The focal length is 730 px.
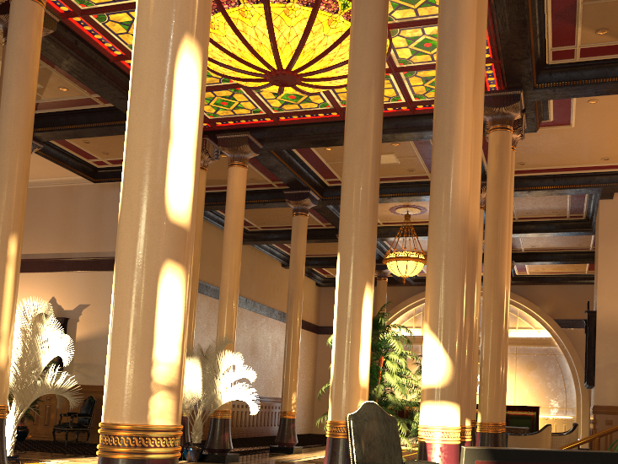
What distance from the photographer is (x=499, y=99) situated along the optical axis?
11.4 m

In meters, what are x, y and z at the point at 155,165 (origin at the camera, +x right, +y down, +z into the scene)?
(-0.68, -0.29, 3.37)

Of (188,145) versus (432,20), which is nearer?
(188,145)

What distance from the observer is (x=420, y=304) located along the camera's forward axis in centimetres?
2825

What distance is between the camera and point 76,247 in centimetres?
1784

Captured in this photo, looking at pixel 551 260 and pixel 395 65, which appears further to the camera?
pixel 551 260

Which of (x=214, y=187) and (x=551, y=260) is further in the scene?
(x=551, y=260)

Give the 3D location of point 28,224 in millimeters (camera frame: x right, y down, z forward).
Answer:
(-6879, -135, 18462)

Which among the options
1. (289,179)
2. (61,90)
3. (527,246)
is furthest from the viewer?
(527,246)

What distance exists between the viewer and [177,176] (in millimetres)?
3395

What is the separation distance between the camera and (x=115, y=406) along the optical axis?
124 inches

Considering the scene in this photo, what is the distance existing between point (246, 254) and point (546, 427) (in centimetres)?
1196

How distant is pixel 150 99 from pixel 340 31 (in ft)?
22.6

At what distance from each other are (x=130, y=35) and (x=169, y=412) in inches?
349

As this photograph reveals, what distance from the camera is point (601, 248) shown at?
52.9 ft

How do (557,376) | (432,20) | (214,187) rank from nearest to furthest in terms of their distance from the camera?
(432,20) < (214,187) < (557,376)

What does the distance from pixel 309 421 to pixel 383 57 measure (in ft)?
75.5

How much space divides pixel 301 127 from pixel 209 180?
14.5 ft

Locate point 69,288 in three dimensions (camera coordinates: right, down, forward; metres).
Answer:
(-5.67, 1.35, 17.64)

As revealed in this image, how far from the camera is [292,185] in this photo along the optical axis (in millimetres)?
16560

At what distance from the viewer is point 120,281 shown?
10.8 feet

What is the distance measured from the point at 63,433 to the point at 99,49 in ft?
30.8

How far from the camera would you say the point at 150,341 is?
3192 millimetres
